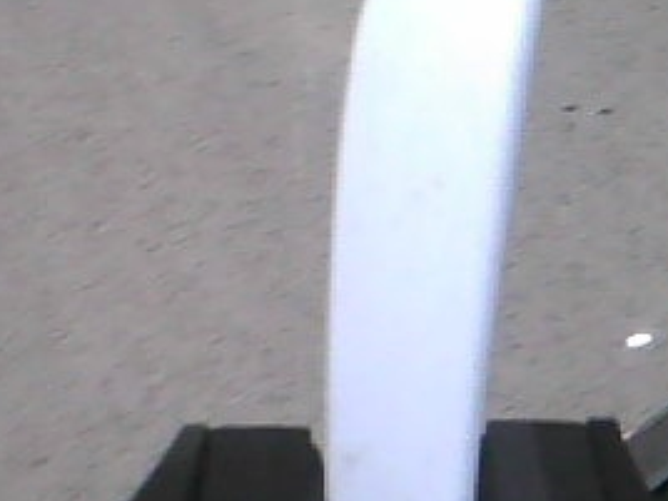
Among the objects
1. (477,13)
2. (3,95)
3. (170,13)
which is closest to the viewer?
(477,13)

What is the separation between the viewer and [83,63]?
657 mm

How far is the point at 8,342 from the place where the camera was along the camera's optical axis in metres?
0.504

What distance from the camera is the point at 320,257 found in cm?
53.2

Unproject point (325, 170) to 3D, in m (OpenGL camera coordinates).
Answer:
(-0.004, 0.037, -0.572)

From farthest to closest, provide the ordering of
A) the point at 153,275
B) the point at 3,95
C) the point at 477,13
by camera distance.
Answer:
1. the point at 3,95
2. the point at 153,275
3. the point at 477,13

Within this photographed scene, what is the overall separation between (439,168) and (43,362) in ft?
1.347

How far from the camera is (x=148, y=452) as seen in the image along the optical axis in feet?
1.501

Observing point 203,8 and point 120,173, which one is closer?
point 120,173

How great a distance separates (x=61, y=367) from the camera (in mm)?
492

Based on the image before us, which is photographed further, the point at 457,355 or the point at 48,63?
the point at 48,63

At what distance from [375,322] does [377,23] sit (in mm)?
26

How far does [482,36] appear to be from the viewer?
10.5cm

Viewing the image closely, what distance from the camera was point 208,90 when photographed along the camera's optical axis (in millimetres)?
632

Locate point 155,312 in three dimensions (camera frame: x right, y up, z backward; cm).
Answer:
(-7.3, -2.5, -51.2)

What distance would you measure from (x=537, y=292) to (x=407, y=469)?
0.410 m

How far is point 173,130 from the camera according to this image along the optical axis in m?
0.607

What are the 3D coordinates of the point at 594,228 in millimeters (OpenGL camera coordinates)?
(115, 10, -538)

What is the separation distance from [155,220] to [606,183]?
20.7 cm

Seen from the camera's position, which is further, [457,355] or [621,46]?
[621,46]

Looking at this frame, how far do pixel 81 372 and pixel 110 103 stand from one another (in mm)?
185

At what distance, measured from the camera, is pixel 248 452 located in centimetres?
11.3

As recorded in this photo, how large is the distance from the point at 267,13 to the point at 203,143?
4.83 inches
